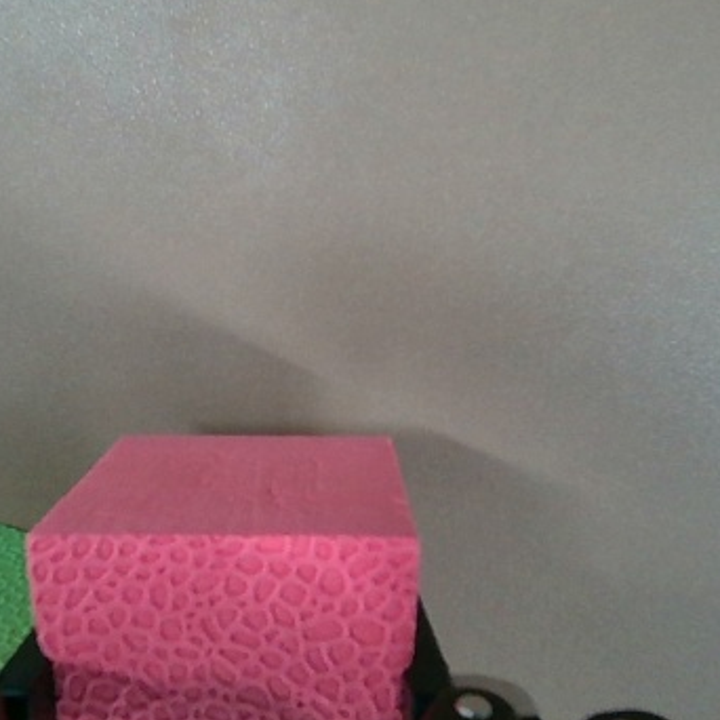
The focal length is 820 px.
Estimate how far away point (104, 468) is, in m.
0.160
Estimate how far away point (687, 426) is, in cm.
19.9
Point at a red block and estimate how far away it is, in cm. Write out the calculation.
Position in the image: (224, 582)
Edge pixels: (41, 641), (411, 641)
Apparent size = 411 - 41 = 370 px
Real size: about 5.9 cm
Depth = focal length * real size / apparent size = 820 * 5.9 / 370 = 13.1 cm
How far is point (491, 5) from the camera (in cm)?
18.4
